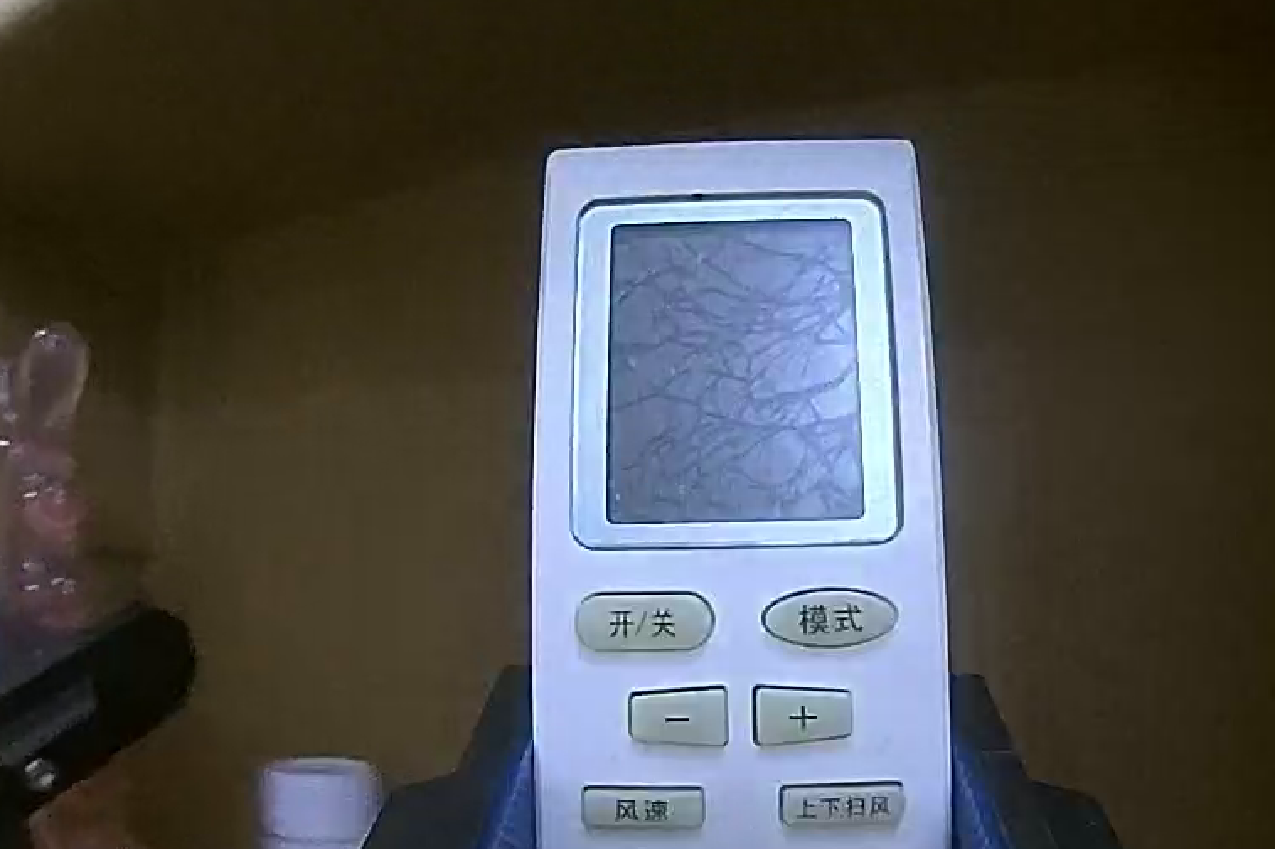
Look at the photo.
Q: Judging by the image, how wide do you think the grey screen at [738, 373] is?
A. 2.7 centimetres
B. 4.2 centimetres
A: A
